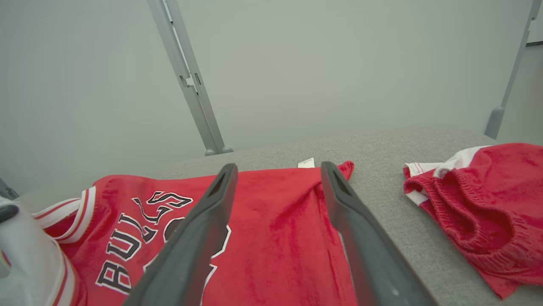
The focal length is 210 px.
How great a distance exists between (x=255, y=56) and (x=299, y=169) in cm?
46.1

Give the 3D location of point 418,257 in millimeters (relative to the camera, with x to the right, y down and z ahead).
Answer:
(135, 96, 187)

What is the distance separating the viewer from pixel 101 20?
0.580 m

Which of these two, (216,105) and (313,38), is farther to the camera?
(216,105)

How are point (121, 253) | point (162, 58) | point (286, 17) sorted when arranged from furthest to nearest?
point (162, 58)
point (286, 17)
point (121, 253)

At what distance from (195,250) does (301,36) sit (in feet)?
2.113

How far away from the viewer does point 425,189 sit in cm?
21.1

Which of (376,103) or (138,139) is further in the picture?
(138,139)

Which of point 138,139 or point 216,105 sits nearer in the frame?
point 216,105

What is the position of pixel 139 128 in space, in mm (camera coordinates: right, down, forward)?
(-473, -83, 745)

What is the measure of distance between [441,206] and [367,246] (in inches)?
7.26

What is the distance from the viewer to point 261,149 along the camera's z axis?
17.20 inches

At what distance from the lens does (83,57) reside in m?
0.630

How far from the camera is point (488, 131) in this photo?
691 millimetres

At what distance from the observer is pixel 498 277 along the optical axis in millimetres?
153

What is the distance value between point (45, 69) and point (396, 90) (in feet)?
3.720

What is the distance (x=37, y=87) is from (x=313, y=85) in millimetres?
933

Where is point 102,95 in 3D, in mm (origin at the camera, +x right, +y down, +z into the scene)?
(-569, -190, 689)

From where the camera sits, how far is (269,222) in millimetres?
225

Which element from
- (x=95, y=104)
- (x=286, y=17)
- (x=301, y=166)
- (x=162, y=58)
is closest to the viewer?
(x=301, y=166)

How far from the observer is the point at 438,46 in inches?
23.02

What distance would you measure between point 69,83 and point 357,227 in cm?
95.5

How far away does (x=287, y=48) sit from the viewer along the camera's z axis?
605mm
